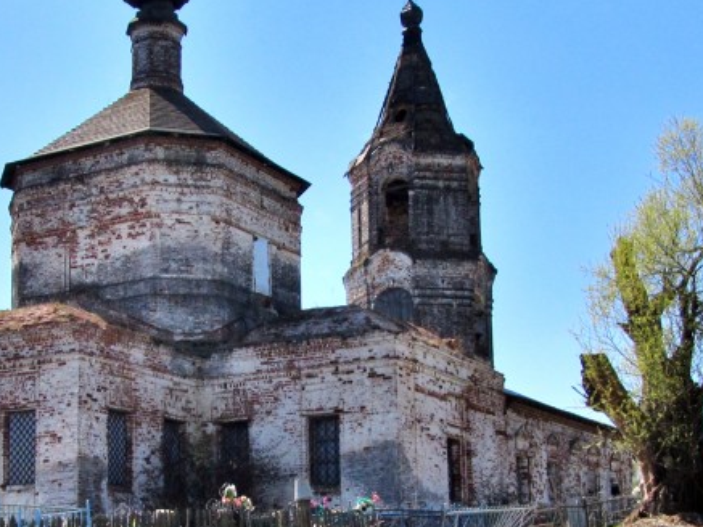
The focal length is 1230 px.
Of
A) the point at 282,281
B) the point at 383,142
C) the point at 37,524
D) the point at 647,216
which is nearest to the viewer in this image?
the point at 37,524

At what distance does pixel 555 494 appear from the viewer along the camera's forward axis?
108 feet

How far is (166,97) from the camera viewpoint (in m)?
29.7

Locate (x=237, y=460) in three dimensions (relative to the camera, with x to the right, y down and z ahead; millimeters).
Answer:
(-2361, 4078, 25132)

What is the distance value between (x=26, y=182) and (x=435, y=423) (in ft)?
36.0

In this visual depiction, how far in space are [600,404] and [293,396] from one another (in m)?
5.96

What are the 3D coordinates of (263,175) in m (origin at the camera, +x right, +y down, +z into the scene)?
(-2.09, -2.04, 28.98)

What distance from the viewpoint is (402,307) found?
32.9 metres

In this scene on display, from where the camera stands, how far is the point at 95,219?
27342mm

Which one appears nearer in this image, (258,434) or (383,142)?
(258,434)

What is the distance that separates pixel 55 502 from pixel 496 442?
36.1 ft

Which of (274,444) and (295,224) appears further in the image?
(295,224)

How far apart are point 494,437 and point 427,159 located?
29.0 ft

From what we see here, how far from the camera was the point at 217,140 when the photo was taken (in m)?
27.5

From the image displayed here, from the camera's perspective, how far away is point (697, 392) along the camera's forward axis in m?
22.7

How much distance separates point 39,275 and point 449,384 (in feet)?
31.4

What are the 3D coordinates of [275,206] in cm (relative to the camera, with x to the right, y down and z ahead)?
(-181, -134, 2932)

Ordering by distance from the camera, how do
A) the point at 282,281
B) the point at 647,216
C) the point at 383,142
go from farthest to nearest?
the point at 383,142 → the point at 282,281 → the point at 647,216

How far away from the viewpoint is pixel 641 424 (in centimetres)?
2286

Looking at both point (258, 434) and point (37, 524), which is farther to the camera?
point (258, 434)

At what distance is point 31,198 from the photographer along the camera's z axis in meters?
28.1

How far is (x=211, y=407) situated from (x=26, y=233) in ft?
21.1

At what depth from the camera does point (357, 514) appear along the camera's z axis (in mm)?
18947
